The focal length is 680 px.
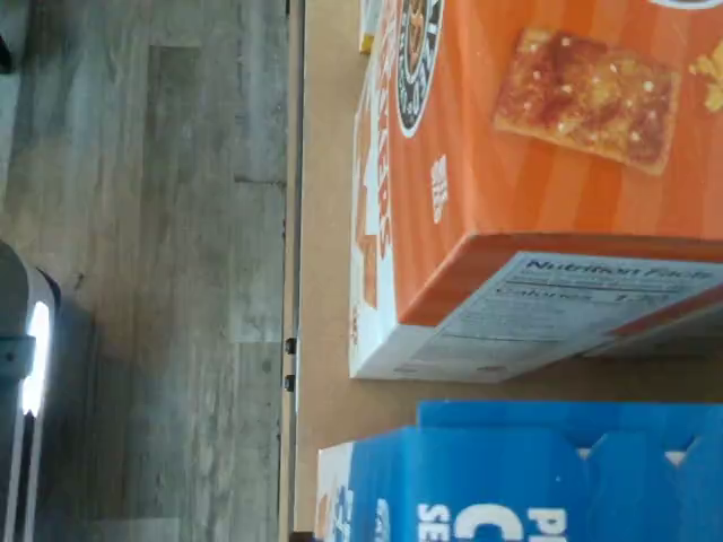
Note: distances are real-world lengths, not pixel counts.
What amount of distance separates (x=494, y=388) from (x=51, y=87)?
3.376 ft

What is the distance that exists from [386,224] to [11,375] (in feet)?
1.82

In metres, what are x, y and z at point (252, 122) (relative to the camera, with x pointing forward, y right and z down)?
(1.131, -0.197, -0.266)

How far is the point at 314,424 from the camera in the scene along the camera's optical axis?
314mm

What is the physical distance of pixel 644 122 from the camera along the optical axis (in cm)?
12.9

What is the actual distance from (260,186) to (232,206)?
56 mm

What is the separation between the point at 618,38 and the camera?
0.13 m

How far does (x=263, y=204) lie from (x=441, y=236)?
0.98 m

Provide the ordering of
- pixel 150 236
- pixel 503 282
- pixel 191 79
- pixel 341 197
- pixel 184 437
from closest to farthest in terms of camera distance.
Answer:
pixel 503 282, pixel 341 197, pixel 184 437, pixel 150 236, pixel 191 79

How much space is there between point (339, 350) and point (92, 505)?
76.6 cm

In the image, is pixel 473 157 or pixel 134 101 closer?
pixel 473 157

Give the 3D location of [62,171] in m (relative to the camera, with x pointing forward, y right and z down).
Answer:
(1.061, -0.477, -0.174)

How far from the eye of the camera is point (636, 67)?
0.13 meters

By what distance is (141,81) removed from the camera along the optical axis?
1122mm

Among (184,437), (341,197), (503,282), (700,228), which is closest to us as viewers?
(700,228)

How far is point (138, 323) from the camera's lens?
1015mm

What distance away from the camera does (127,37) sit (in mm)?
1140

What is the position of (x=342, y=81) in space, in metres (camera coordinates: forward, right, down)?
(0.364, -0.015, -0.107)

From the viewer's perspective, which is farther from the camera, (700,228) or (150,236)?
(150,236)

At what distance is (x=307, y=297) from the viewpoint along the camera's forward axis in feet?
1.08

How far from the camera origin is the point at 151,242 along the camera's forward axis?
1.05 metres

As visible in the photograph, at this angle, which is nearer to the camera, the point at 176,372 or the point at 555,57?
the point at 555,57

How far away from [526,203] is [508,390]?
210 millimetres
